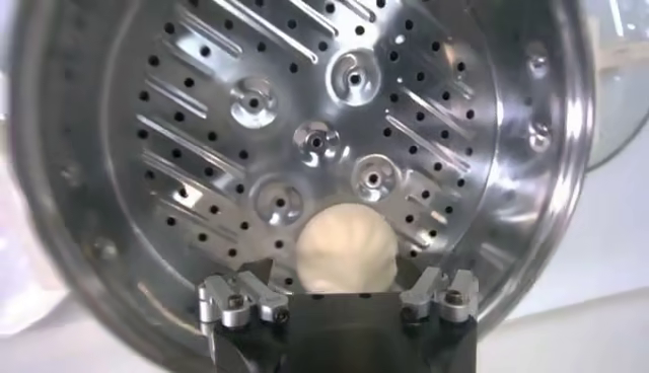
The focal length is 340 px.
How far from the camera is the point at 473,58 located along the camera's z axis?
233 millimetres

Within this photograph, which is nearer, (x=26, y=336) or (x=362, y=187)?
(x=362, y=187)

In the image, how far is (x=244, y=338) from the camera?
140 millimetres

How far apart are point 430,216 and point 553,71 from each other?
0.120m

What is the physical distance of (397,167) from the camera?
9.60 inches

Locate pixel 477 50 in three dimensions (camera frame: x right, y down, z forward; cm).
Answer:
(10.4, -9.9, 23.1)

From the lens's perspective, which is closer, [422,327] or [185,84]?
[422,327]

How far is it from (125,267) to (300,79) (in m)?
0.163

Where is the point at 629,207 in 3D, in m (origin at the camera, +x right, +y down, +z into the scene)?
(0.428, 0.021, 0.469)

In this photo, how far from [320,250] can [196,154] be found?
0.111m

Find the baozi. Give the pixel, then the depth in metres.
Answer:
(345, 248), 0.245 metres

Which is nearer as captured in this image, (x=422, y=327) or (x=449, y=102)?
(x=422, y=327)

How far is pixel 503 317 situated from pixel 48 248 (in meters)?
0.258

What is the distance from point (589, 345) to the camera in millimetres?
502

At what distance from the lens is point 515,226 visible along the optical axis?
221 mm

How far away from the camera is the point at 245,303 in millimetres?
155

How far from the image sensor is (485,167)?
24.7 centimetres

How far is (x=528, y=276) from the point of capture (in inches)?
8.10
